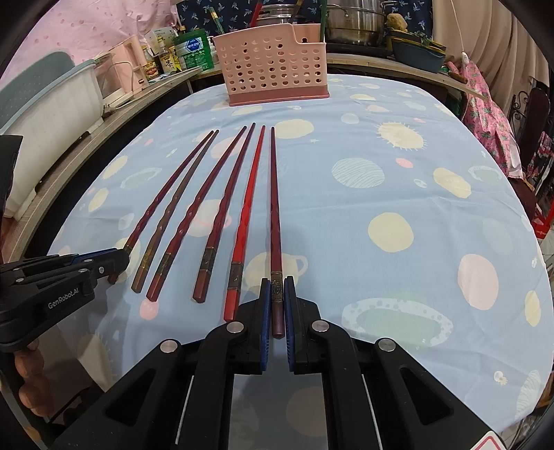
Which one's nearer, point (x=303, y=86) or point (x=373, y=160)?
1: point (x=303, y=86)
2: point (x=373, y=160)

2

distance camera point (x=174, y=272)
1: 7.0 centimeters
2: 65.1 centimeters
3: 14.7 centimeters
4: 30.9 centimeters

3

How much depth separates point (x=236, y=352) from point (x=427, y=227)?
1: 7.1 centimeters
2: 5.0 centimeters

1

